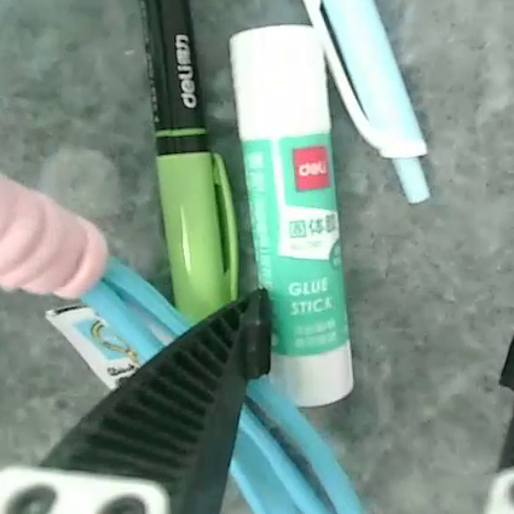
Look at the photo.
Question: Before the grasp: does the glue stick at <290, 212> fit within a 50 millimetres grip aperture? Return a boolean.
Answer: true

